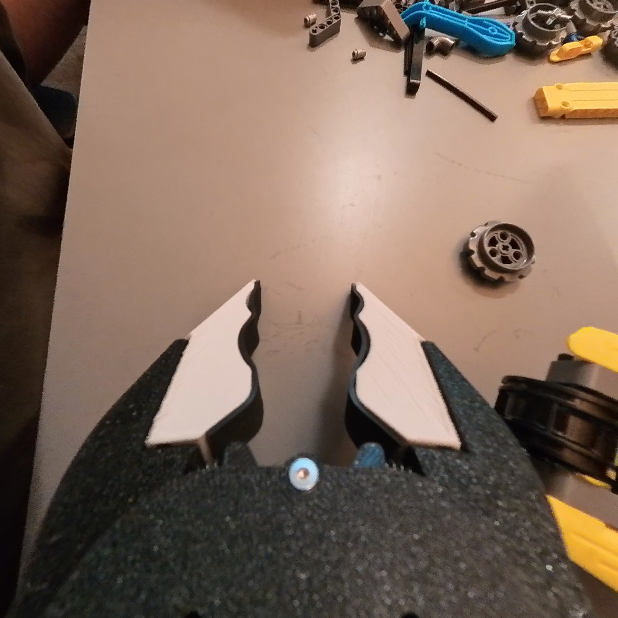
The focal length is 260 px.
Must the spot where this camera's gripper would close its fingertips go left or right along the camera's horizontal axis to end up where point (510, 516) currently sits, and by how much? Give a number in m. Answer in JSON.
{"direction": "right", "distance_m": 0.038}

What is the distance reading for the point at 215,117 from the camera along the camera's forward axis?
18.8 centimetres

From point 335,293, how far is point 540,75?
0.801ft

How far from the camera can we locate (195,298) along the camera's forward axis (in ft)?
0.510

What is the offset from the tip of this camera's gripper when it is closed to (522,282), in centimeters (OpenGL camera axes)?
(13.3, 0.2, -0.9)

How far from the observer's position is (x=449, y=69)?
0.669 ft

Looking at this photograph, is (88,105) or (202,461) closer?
(202,461)

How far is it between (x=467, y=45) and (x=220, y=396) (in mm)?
315

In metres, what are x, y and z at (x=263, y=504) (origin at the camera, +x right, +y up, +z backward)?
(-0.008, -0.036, -0.047)

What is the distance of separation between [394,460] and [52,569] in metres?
0.068

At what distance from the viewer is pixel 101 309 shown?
0.152 meters

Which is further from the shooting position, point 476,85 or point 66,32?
point 66,32

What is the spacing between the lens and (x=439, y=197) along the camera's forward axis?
17.6cm

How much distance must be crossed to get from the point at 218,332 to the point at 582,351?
118 mm

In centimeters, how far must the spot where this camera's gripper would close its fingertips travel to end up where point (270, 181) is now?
8.1

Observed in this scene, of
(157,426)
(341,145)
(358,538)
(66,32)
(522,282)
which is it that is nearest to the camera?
(358,538)

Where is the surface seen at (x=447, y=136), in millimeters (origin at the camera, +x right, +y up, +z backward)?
(101, 125, -188)

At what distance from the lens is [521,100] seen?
0.646 ft

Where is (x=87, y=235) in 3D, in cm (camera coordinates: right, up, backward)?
(-14.0, 4.6, -16.4)

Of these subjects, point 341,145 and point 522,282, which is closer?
point 522,282

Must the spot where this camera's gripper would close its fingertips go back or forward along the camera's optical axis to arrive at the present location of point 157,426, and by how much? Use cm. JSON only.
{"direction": "back", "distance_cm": 8.8}

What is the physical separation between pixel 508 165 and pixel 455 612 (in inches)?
9.35

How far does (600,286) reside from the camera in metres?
0.161

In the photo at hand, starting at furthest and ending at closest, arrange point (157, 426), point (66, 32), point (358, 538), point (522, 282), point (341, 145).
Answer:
1. point (66, 32)
2. point (341, 145)
3. point (522, 282)
4. point (157, 426)
5. point (358, 538)

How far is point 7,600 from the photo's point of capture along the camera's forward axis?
0.399 feet

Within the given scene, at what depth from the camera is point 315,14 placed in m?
0.216

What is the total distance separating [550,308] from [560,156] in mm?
117
